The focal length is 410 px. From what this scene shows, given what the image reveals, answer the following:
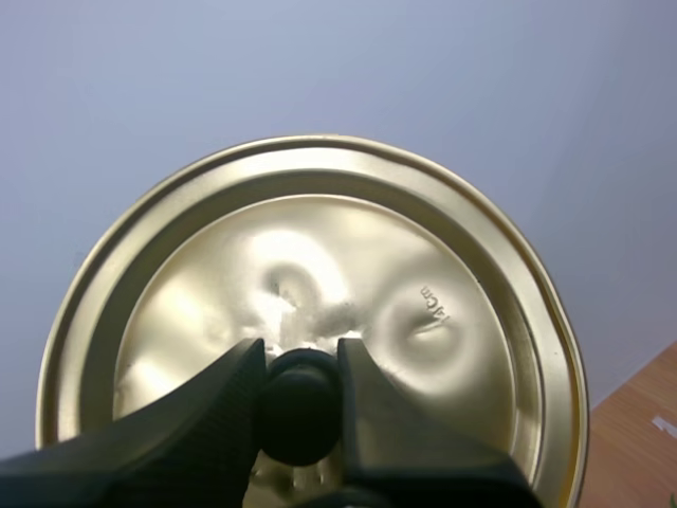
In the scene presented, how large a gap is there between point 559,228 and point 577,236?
0.030m

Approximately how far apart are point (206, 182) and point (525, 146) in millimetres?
359

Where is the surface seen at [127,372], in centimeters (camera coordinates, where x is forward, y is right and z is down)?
(15.1, -8.1, 4.4)

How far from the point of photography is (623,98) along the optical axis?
1.421 feet

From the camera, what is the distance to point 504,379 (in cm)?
14.7

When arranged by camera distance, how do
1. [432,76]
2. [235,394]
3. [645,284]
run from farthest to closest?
[645,284] → [432,76] → [235,394]

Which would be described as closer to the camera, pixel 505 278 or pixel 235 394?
pixel 235 394

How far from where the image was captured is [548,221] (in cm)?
44.6

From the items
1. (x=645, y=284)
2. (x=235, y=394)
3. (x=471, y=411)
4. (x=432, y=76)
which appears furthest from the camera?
(x=645, y=284)

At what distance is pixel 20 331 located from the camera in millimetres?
309

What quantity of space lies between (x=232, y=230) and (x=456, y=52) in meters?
0.307

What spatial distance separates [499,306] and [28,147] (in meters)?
0.322

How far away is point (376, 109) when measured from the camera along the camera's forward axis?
1.177 ft

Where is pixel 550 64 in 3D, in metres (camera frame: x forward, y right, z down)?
(0.397, 0.199, -0.184)

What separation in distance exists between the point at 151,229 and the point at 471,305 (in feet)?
0.397

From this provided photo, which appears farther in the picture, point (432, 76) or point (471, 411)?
point (432, 76)

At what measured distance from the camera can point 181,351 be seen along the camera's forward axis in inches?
5.93

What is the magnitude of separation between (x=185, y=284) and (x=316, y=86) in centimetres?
23.8

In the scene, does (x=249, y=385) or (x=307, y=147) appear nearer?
(x=249, y=385)

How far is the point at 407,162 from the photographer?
5.93 inches

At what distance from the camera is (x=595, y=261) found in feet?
1.585

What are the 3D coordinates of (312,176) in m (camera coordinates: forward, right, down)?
(0.154, -0.012, -0.029)

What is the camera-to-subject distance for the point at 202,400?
0.267ft
